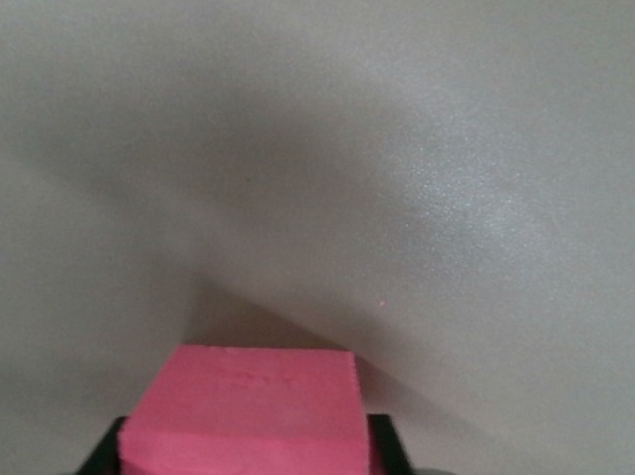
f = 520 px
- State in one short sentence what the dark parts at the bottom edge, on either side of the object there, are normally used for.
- They look like gripper jaws, which are normally used for grasping and holding objects.
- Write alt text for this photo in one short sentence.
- A pinkish-red block sits at the bottom edge between dark gripper parts, above a plain greyish surface with soft shadows.
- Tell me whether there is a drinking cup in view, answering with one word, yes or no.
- No
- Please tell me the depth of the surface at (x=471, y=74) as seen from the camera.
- about 0.162m
